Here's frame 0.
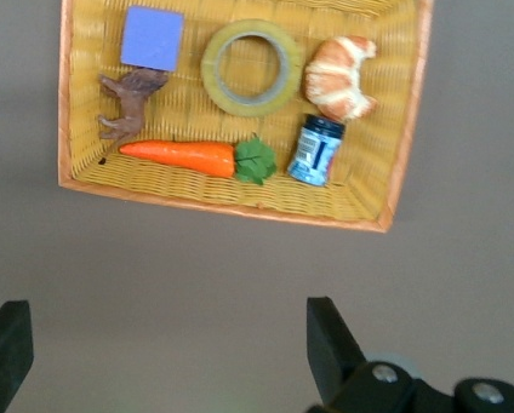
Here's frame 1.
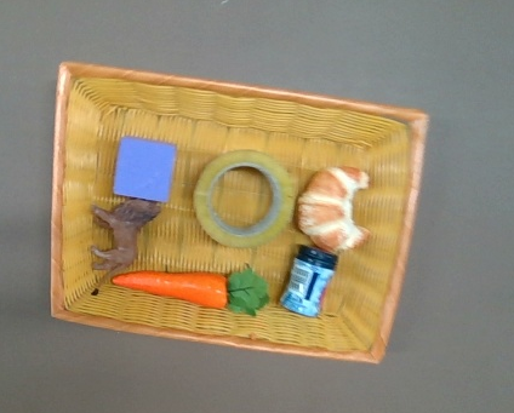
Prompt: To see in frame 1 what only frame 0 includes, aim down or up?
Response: down

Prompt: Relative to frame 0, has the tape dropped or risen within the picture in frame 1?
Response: dropped

